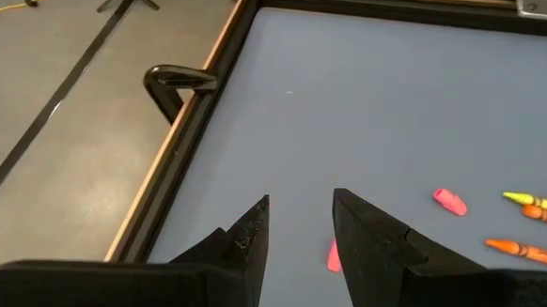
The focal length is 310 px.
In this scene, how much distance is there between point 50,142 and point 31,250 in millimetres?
502

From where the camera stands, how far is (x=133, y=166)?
1258 millimetres

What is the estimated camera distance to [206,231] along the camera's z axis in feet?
0.826

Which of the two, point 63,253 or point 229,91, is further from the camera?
point 63,253

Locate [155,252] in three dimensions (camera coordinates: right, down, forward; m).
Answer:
(-0.097, 0.081, 0.247)

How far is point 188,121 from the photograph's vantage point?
0.287 m

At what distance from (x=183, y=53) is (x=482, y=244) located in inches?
61.94

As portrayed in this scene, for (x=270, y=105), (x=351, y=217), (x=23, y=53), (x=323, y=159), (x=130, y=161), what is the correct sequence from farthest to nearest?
(x=23, y=53)
(x=130, y=161)
(x=270, y=105)
(x=323, y=159)
(x=351, y=217)

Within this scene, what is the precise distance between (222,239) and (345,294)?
0.611 ft

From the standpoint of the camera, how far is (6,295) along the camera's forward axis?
0.036 m

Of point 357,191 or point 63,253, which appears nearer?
point 357,191

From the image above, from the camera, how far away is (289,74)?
32.2 cm

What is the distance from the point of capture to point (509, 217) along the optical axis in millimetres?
235

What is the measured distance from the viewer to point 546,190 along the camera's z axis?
0.796 ft

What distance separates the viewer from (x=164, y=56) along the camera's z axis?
1.562 metres

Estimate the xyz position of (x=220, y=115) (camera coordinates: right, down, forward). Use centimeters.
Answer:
(-5.4, -3.9, 30.6)

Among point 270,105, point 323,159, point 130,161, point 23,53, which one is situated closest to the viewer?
point 323,159

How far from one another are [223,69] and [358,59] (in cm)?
14.3

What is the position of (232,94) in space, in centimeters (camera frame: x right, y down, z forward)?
(-4.3, -6.2, 31.7)

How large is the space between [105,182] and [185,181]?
44.85 inches

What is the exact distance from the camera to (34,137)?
1.400 meters

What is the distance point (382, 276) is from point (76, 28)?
2233mm
